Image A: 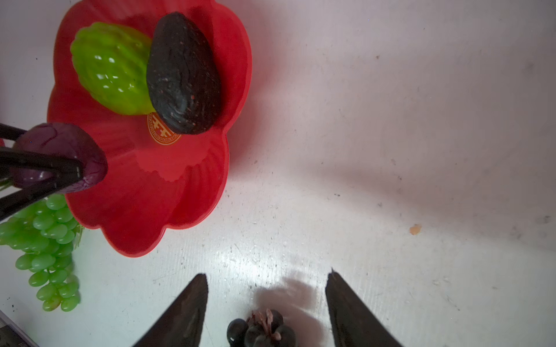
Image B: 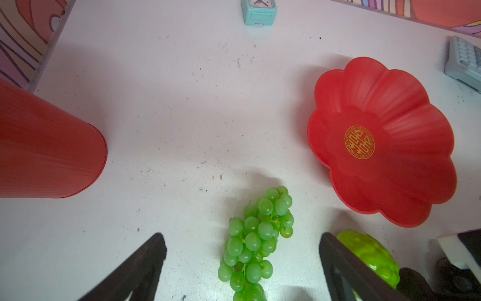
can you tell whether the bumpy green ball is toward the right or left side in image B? right
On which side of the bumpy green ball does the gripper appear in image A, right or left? right
